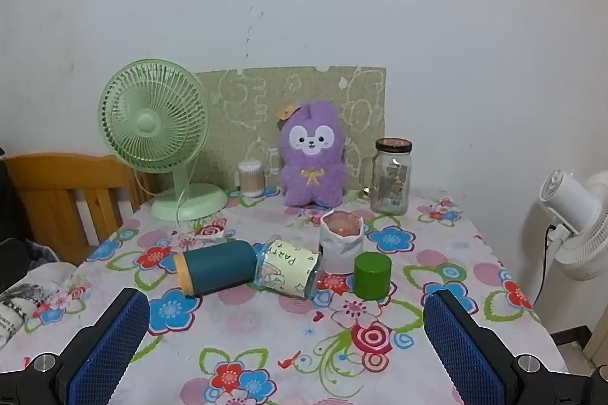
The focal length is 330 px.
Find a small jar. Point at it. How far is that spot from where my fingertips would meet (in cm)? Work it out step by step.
Where the fingertips would meet: at (288, 289), depth ≈ 12.9 cm
Small jar: at (391, 163), depth ≈ 60.5 cm
Forward = object depth − fingertip depth = 60.5 − 12.9 = 47.6 cm
Right of the fingertips ≈ 19.9 cm
Down from the fingertips ≈ -10.2 cm
Distance = √(forward² + right² + down²) = √(47.6² + 19.9² + (-10.2)²) = 52.6 cm
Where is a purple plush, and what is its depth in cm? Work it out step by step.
Location: (310, 141)
Edges: (309, 102), (314, 202)
Apparent size = √((314 − 309)² + (202 − 102)²) = 100 px
True size ≈ 21.5 cm
Distance from the camera = focal length × true size ÷ apparent size = 330 × 21.5 ÷ 100 = 71.0 cm
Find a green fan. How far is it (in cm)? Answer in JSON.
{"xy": [152, 102], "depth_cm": 52.9}
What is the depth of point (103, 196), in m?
0.812
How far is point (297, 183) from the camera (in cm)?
67.1
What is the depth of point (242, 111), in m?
0.734
